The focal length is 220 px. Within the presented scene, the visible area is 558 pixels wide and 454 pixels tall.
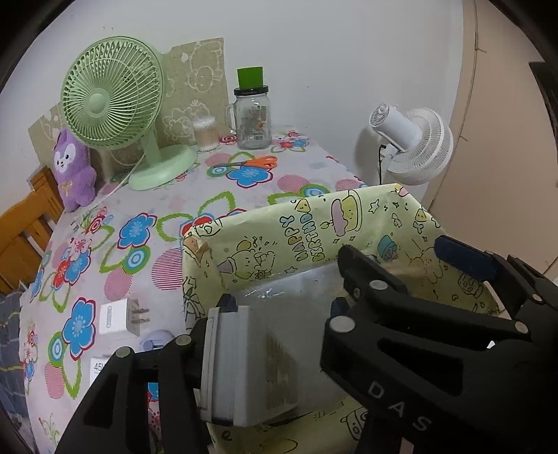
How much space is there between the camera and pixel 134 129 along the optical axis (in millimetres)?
258

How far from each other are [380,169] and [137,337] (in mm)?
741

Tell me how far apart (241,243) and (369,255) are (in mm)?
149

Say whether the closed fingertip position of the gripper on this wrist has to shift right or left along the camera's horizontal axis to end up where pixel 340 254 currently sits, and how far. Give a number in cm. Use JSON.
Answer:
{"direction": "right", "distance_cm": 3.4}

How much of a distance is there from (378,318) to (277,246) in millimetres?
116

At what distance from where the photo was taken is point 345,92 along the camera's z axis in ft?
1.74

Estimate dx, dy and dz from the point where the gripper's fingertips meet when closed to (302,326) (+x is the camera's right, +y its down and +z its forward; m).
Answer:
(0.020, 0.039, 0.053)

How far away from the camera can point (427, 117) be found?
1.553 ft

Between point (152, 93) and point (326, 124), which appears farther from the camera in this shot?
point (326, 124)

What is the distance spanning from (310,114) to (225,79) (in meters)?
0.28

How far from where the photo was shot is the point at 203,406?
5.2cm

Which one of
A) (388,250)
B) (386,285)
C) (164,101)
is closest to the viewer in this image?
(386,285)

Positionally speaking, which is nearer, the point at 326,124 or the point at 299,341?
the point at 299,341

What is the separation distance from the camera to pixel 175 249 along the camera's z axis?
26.0 cm

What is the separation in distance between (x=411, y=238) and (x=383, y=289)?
0.13 meters

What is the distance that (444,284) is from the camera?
0.462ft

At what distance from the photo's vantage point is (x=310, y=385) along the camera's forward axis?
0.14 meters

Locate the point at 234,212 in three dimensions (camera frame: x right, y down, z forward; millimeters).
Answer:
(-68, -45, 304)

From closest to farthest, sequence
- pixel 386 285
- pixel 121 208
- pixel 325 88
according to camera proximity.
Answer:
pixel 386 285
pixel 121 208
pixel 325 88

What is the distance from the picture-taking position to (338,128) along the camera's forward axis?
626 mm

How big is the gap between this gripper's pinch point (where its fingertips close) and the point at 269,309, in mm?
69

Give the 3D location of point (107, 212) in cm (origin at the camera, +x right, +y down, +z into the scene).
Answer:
(-35.2, -6.3, 32.7)

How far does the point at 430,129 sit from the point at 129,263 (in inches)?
31.34

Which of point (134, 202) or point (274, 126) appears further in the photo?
point (274, 126)

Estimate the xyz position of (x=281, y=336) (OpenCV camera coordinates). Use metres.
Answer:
(0.001, 0.081, 0.176)

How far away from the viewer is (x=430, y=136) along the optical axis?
0.47m

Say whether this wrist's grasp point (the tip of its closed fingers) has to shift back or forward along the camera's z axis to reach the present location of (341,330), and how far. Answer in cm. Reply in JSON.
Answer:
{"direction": "back", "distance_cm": 7.1}
